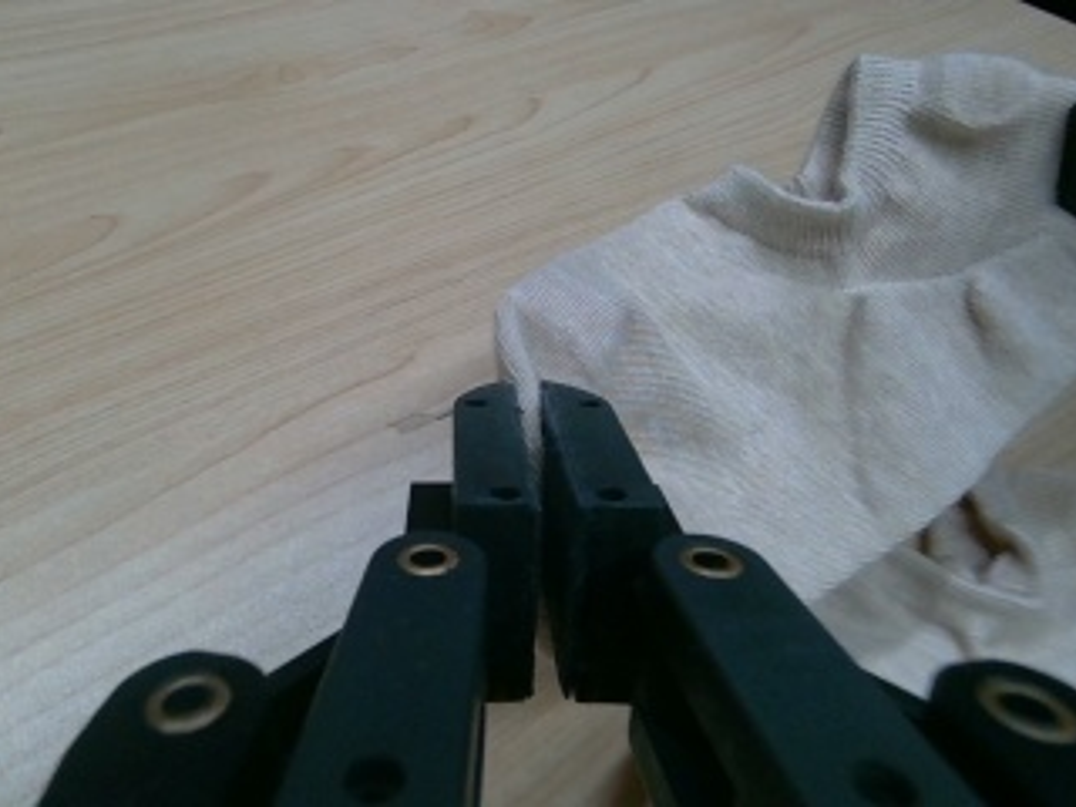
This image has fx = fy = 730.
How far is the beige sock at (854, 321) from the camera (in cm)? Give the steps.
Real size ≈ 7.4 cm
Opposite edges: (760, 177), (963, 487)
Apparent size = sqrt((963 - 760)^2 + (487 - 177)^2) = 371 px
Distance = focal length * real size / apparent size = 730 * 7.4 / 371 = 14.6 cm
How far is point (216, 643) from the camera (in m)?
0.145
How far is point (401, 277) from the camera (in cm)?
21.8
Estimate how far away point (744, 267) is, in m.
0.157
